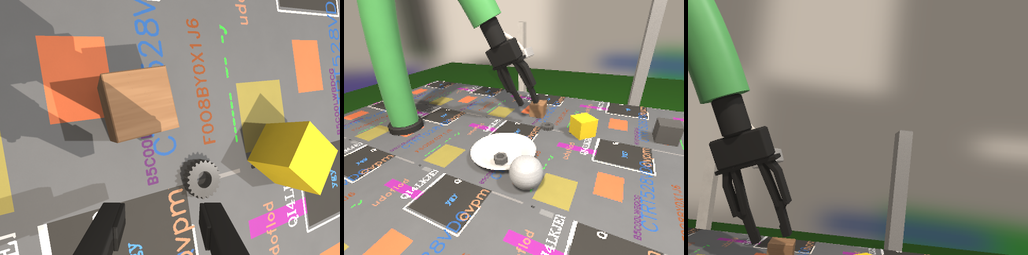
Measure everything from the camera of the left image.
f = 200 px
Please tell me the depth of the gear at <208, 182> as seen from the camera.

7.2in, roughly.

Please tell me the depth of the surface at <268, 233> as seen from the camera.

8.5in, roughly.

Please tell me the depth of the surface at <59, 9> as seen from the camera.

5.8in, roughly.

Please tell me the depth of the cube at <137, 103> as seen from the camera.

4.9in, roughly.

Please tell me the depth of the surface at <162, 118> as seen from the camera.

5.2in, roughly.

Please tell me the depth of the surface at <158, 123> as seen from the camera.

5.1in, roughly.

